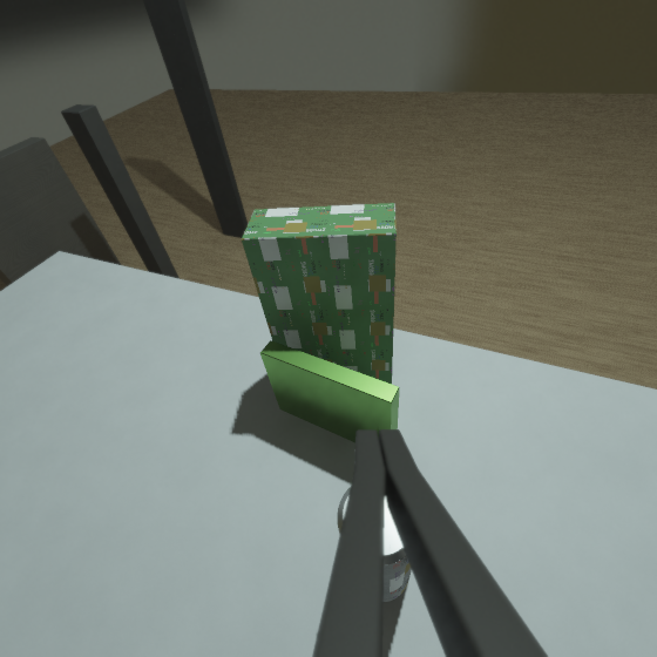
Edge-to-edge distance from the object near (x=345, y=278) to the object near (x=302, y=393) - 20 millimetres
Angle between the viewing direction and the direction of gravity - 44 deg
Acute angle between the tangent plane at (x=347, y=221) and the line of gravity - 90 deg
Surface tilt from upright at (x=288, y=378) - 0 deg
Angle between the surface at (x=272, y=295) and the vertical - 0 deg
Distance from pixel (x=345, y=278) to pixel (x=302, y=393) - 131 millimetres
